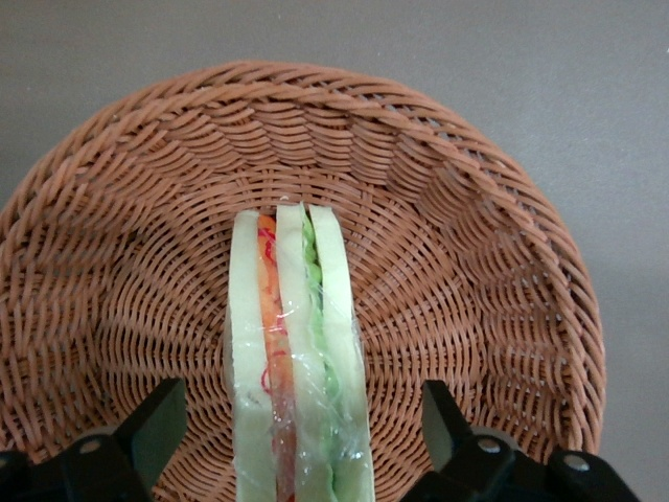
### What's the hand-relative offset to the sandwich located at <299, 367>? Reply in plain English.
That's 0.002 metres to the left, 0.012 metres up and 0.008 metres back.

